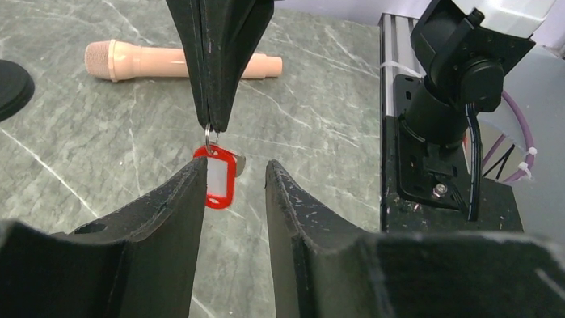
depth of the red-tagged key at (217, 160):
7 inches
